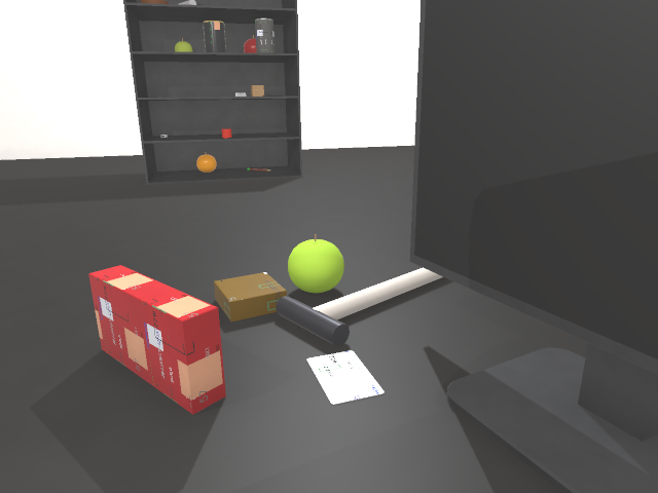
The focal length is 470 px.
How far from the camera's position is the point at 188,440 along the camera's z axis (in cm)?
38.7

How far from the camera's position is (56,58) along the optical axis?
7.934 ft

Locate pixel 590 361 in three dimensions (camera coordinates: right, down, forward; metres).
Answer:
(0.221, 0.097, 0.393)

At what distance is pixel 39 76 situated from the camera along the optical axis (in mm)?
2424

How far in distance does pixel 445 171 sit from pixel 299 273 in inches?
9.99

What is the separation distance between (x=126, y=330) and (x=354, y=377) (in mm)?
235

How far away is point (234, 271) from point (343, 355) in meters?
0.326

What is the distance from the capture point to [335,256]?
65.9 cm

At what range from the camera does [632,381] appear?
0.364 m

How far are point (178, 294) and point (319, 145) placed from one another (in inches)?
99.56

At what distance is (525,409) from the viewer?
0.405m

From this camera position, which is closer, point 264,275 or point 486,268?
point 486,268

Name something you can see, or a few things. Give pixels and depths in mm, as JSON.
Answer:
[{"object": "box", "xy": [248, 296], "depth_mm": 602}, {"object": "card", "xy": [343, 377], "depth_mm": 471}, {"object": "hammer", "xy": [349, 305], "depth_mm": 595}]

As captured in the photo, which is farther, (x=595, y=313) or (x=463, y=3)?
(x=463, y=3)

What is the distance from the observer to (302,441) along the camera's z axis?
0.384 m

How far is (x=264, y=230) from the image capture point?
40.47 inches

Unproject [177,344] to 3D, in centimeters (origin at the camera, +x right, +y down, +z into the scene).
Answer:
(-13.2, 8.6, 40.6)

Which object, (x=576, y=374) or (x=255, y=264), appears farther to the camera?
(x=255, y=264)
